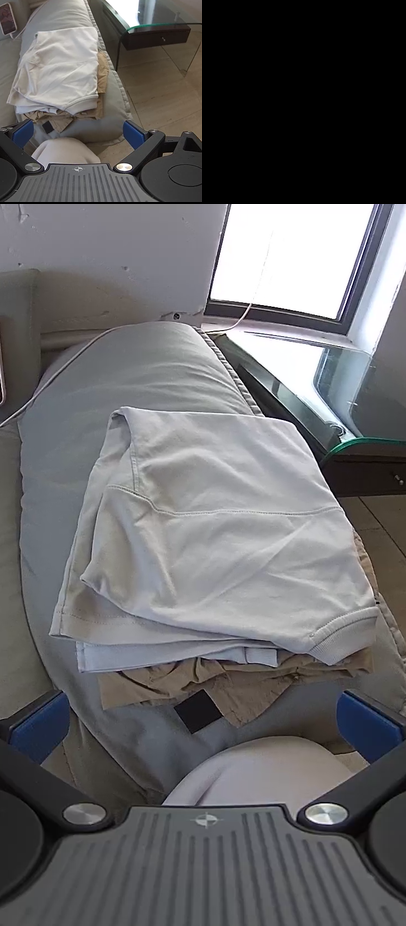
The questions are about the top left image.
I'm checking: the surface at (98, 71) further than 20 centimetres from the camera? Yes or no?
yes

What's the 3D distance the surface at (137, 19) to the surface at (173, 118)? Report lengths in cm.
about 54.7 centimetres

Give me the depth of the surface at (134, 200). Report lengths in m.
about 0.044 metres

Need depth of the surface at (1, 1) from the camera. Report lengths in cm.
about 51.9 centimetres

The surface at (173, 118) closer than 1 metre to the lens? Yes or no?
yes

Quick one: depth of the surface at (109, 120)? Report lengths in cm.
about 33.9 centimetres

